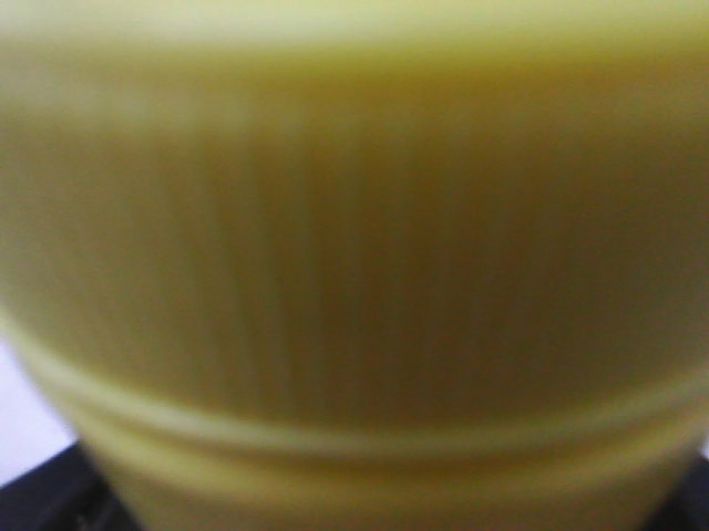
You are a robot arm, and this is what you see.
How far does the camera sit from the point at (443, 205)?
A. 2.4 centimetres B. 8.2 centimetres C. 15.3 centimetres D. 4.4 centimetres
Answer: B
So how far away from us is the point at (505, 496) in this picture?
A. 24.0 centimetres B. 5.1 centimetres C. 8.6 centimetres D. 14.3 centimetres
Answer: C
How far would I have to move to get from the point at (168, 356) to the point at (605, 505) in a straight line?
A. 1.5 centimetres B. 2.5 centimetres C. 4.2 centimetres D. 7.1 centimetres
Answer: D
